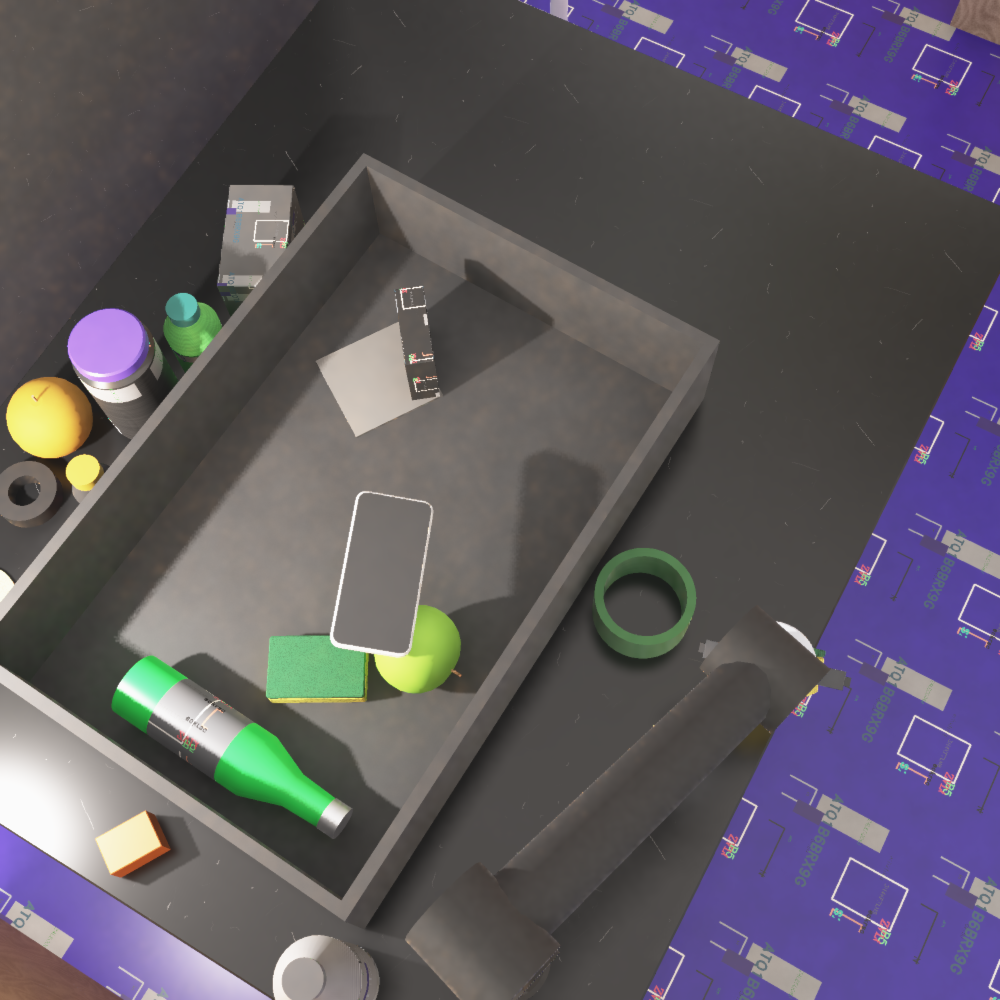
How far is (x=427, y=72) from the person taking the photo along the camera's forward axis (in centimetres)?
142.2

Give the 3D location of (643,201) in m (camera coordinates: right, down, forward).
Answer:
(0.155, -0.322, 1.350)

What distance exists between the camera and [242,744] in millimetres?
1081

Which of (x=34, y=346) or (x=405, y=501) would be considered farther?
(x=34, y=346)

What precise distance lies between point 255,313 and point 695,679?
1.761 feet

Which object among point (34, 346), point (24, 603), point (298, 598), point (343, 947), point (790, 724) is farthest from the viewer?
point (790, 724)

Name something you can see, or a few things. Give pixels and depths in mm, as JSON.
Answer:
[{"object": "bottle", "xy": [222, 743], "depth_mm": 1081}, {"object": "block", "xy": [132, 844], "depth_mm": 1083}]

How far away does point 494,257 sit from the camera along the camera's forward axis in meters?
1.239

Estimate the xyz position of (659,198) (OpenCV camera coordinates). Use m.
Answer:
(0.172, -0.325, 1.351)

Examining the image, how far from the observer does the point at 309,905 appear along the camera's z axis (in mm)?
1090

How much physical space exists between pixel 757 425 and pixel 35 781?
2.503 ft

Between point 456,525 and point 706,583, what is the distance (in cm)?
24.6

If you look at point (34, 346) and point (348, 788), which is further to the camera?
point (34, 346)

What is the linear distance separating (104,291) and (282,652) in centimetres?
45.8

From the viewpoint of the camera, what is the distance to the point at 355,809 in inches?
43.95

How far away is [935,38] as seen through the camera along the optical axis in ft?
7.845

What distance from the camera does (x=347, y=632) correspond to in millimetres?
1076

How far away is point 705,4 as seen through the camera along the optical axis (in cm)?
243.6
